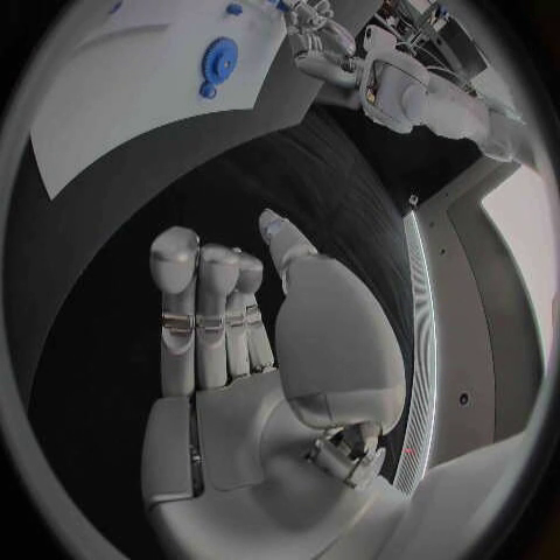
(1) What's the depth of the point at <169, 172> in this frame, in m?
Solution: Around 0.225 metres.
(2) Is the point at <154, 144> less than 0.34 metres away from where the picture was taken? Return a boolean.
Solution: true
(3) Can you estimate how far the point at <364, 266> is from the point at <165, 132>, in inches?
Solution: Around 50.2 inches, point to point.
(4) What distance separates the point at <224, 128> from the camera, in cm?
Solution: 28.2 centimetres, roughly.
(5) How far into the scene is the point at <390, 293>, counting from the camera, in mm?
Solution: 1219 millimetres.
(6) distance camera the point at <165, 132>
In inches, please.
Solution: Depth: 6.4 inches.
